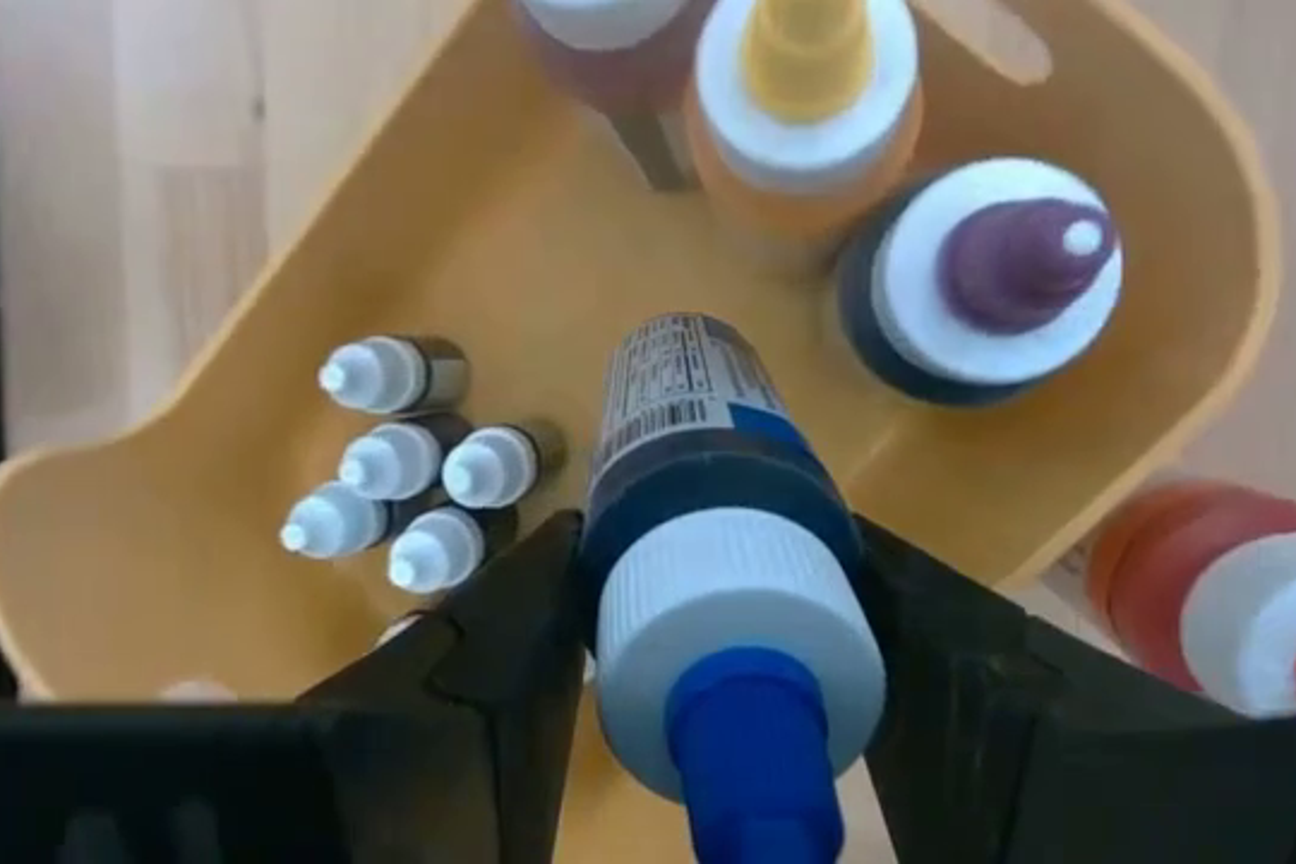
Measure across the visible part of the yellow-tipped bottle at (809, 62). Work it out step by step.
Physical size ≈ 1.4 cm
Edges: (742, 62), (870, 62)
Apparent size = 870 − 742 = 128 px
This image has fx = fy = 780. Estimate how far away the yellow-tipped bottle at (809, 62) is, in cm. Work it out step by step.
Depth = focal length × physical size / apparent size = 780 × 1.4 / 128 = 8.5 cm
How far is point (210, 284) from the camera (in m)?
0.218
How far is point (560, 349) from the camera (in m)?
0.197
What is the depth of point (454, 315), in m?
0.200
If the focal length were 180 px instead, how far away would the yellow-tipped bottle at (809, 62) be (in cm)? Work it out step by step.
Depth = focal length × physical size / apparent size = 180 × 1.4 / 128 = 2.0 cm
